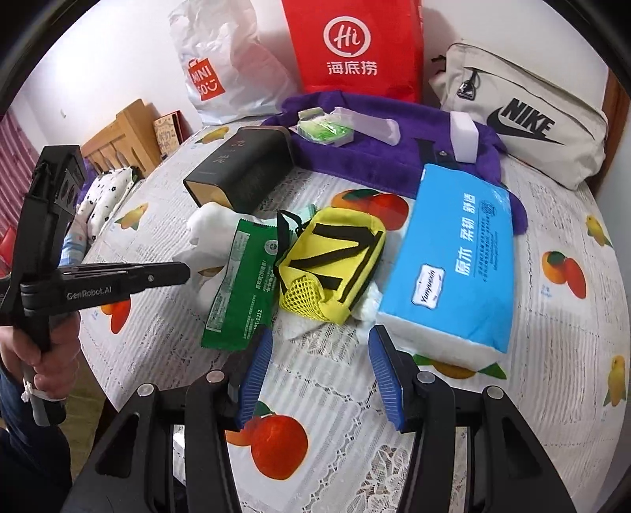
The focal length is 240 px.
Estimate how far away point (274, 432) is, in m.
0.147
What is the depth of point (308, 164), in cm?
29.5
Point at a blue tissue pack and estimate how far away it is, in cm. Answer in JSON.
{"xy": [445, 309], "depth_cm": 12.3}
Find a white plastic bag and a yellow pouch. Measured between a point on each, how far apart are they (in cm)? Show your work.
White plastic bag: pixel (235, 79), depth ~ 33.4 cm
Yellow pouch: pixel (327, 269), depth ~ 18.9 cm
Gap in the image plane ~ 39.3 cm
Depth gap = 33.4 - 18.9 = 14.5 cm
Distance = sqrt(gap in the image plane**2 + depth gap**2) = sqrt(39.3**2 + 14.5**2) = 41.9 cm
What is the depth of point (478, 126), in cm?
27.8
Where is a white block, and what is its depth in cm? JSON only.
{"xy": [465, 134], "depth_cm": 23.3}
